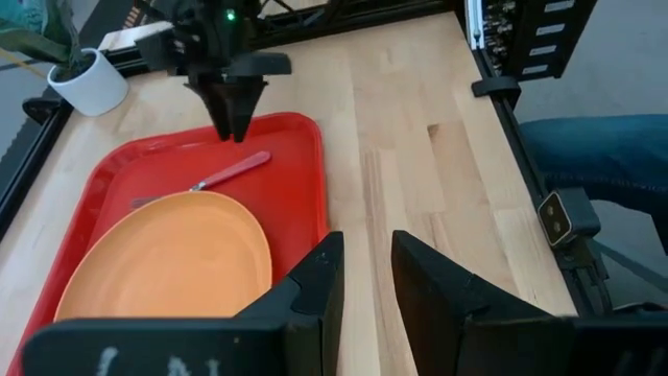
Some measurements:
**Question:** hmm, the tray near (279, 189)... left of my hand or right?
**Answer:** left

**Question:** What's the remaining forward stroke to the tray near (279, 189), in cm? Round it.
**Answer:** about 32 cm

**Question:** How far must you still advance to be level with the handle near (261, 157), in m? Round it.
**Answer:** about 0.36 m

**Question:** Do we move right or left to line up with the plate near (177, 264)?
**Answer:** left

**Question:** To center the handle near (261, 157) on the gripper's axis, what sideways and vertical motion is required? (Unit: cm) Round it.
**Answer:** left: 12 cm / down: 6 cm

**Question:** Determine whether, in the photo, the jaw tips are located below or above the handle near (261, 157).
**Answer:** below

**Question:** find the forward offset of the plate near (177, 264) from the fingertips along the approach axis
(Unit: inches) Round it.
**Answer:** about 10 in

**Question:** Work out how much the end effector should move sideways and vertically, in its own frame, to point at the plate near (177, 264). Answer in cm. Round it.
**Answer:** left: 20 cm / down: 17 cm

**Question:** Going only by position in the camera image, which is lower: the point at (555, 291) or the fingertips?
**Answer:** the point at (555, 291)

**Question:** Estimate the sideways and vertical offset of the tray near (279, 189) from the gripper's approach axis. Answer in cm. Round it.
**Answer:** left: 9 cm / down: 9 cm

